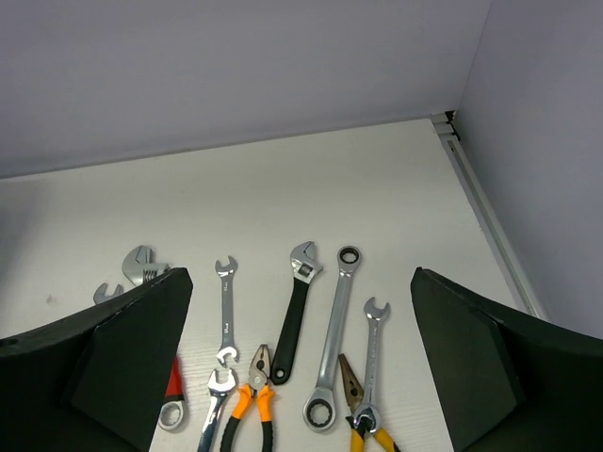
[request] Farther one, the spot at <564, 343> or the spot at <179, 165>? Tell me briefly.
[reply] The spot at <179, 165>, I'd say.
[request] Give the depth of the spot at <378, 113> relative to the camera. Measure in millimetres. Tell me briefly.
[reply] About 659 mm.
[request] Is the spot at <327, 301> nearer to the point the photo was taken from than the spot at <69, 330>?
[reply] Nope
[request] the depth at the spot at <268, 239>, in millimetres? Tell me briefly.
[reply] Maybe 535 mm.
[request] What's the depth to the spot at <399, 433>, in millimetres? Tell me briefly.
[reply] Roughly 385 mm from the viewpoint.
[request] Calculate the distance from the spot at <327, 301> to the spot at <564, 343>. Measure in millimetres. Tell me briefly.
[reply] Around 411 mm, point to point.
